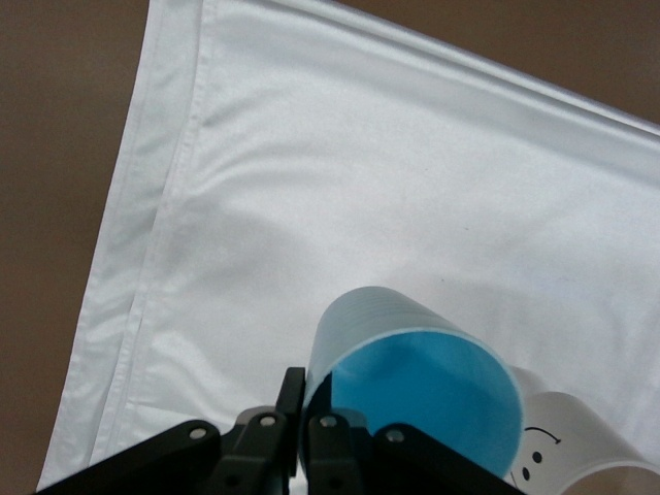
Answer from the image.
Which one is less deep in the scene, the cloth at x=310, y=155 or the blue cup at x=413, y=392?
The blue cup.
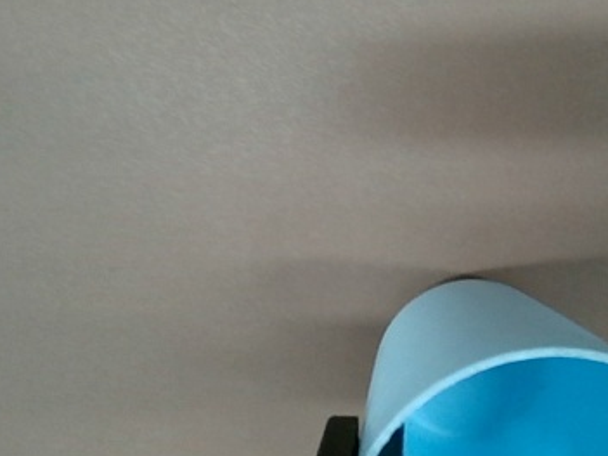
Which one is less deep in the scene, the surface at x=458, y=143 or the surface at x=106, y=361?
The surface at x=458, y=143.
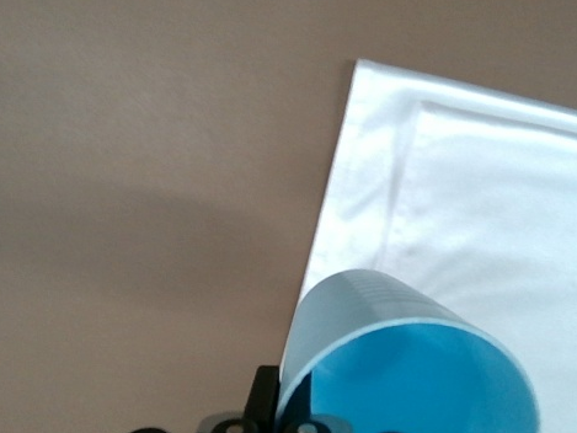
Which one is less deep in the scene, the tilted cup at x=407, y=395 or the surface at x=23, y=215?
The tilted cup at x=407, y=395.
